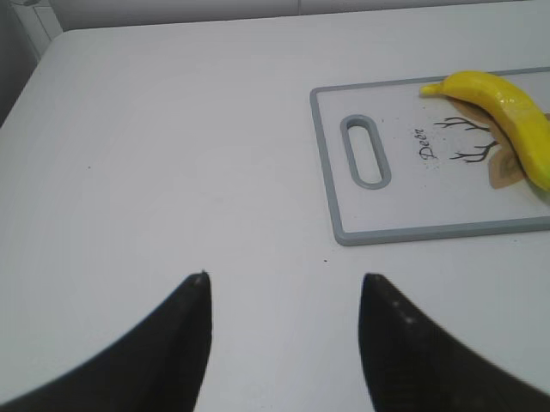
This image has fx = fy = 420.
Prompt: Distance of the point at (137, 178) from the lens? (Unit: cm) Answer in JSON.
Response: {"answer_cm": 46.0}

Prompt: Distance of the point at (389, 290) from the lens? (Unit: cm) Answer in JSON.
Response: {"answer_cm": 10.6}

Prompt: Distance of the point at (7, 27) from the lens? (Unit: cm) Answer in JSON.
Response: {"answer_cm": 64.5}

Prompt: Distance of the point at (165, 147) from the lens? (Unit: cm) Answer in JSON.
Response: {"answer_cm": 48.8}

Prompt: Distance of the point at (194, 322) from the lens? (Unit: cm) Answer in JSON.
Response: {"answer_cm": 9.8}

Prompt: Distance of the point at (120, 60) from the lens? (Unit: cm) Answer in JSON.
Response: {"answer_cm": 60.8}

